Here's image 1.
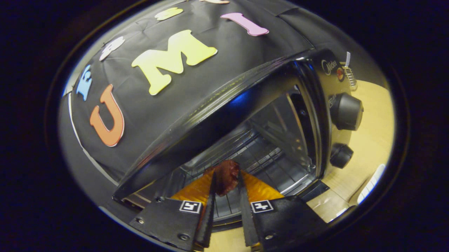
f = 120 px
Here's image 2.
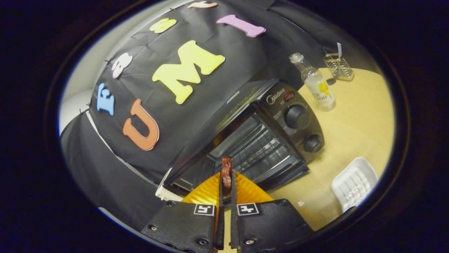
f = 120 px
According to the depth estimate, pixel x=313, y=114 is 14.5 cm from the camera.
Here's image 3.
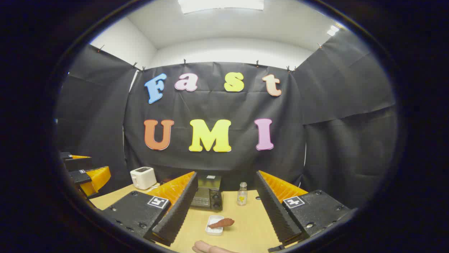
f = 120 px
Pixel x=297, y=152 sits 89.6 cm from the camera.
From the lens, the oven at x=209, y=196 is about 49.3 cm away.
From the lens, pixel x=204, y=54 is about 148.3 cm away.
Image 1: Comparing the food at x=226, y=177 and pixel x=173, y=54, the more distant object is pixel x=173, y=54.
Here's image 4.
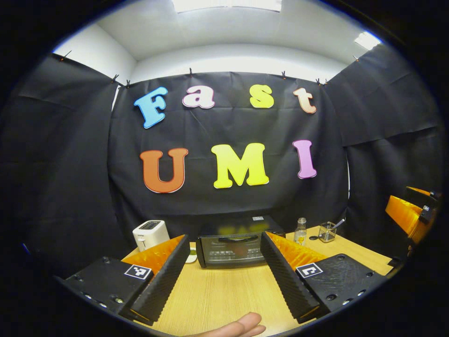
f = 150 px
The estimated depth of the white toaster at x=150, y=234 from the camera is 54.1 cm.
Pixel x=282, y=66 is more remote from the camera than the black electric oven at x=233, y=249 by 54.3 cm.
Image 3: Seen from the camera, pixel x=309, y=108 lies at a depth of 85.7 cm.
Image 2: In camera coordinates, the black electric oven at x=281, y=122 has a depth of 14.8 cm.
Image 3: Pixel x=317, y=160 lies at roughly 68.7 cm from the camera.
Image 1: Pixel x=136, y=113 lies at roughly 37.4 cm from the camera.
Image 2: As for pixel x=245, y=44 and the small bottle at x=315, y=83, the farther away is pixel x=245, y=44.
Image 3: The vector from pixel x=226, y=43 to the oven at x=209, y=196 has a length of 234.4 cm.
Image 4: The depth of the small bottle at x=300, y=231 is 53.0 cm.
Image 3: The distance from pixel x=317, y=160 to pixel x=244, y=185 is 67.9 cm.
